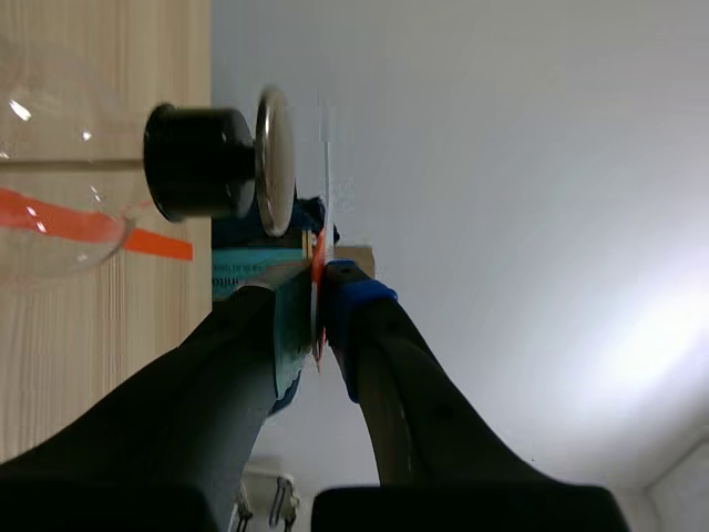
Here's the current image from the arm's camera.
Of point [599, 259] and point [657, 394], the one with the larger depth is point [657, 394].
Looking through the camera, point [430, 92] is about 89.2 cm away.
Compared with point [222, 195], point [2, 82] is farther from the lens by 8.3 cm.
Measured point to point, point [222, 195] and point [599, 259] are 124.4 cm apart.
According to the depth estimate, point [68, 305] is 26.3 cm from the camera.
